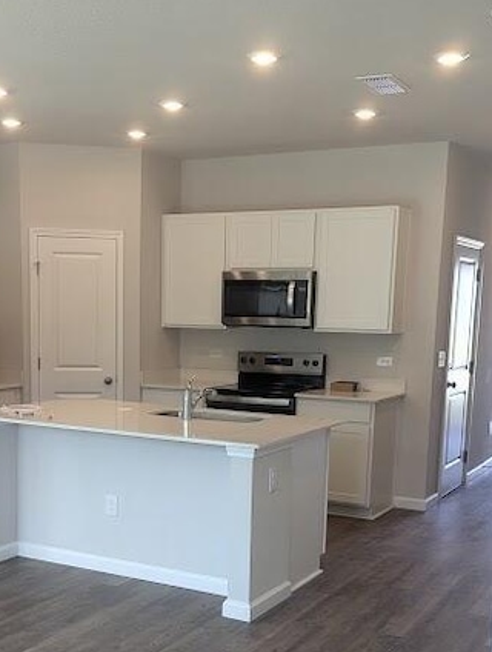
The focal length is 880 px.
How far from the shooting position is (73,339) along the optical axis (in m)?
7.01

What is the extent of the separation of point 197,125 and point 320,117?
849 millimetres

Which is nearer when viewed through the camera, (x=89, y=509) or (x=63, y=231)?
(x=89, y=509)

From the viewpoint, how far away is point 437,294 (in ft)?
22.6

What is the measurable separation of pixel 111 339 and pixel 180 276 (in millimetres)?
803

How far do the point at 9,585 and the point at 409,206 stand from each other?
13.5ft

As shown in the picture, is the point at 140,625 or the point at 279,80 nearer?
the point at 140,625

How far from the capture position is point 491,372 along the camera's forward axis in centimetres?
888

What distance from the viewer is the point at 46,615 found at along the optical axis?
420cm

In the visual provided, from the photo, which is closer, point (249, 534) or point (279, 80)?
point (249, 534)

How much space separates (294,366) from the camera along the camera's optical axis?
7325mm

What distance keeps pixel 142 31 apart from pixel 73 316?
10.6ft

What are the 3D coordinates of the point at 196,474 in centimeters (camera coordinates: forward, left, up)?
(475, 27, -81)

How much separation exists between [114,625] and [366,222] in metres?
3.76

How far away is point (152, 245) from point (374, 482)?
2.64m

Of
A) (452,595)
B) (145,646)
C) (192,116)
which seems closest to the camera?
(145,646)

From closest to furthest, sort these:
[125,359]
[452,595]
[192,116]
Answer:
[452,595]
[192,116]
[125,359]

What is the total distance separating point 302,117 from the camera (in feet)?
19.8

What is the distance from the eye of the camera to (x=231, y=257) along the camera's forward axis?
285 inches

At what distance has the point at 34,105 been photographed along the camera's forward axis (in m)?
5.62

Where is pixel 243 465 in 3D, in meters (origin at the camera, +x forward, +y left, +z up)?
(4.26, 0.01, -0.68)

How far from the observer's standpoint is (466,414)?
8.06 metres

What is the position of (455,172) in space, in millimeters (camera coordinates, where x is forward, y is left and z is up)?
(7055, -1573, 1127)
